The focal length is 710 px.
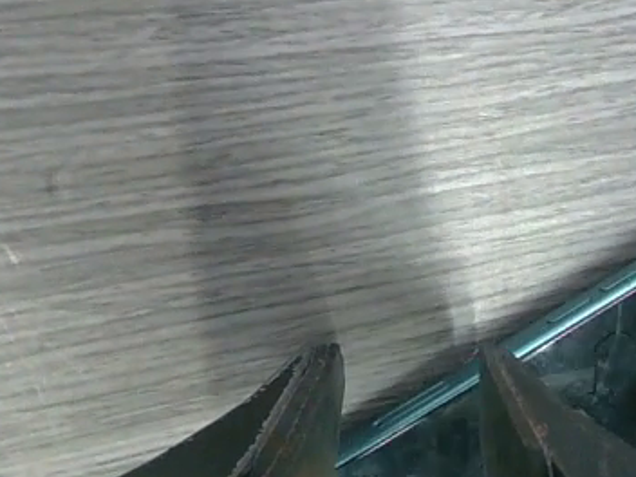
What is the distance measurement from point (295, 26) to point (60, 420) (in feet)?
0.292

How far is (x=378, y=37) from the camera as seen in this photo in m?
0.134

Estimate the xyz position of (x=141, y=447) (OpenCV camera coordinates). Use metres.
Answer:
(-0.036, 0.044, 0.152)

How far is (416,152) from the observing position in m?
0.143

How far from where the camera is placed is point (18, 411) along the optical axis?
0.476 ft

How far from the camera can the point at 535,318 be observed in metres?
0.160

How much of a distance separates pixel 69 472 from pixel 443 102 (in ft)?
0.350

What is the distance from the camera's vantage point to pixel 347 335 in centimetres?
15.3

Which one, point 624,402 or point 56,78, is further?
point 624,402

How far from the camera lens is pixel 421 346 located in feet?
0.515

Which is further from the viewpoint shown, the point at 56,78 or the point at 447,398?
the point at 447,398

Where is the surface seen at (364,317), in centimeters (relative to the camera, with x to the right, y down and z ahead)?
(1.0, 1.7, 15.2)

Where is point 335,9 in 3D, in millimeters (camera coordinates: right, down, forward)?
(3, -41, 132)

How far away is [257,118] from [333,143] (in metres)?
0.015

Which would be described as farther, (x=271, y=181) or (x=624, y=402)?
(x=624, y=402)

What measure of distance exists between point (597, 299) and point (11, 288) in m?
0.120

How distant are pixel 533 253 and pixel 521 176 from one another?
0.019 meters

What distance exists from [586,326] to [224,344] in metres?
0.079

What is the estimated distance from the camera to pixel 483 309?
0.516ft

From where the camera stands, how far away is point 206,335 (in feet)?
0.482

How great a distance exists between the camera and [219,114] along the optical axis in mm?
134
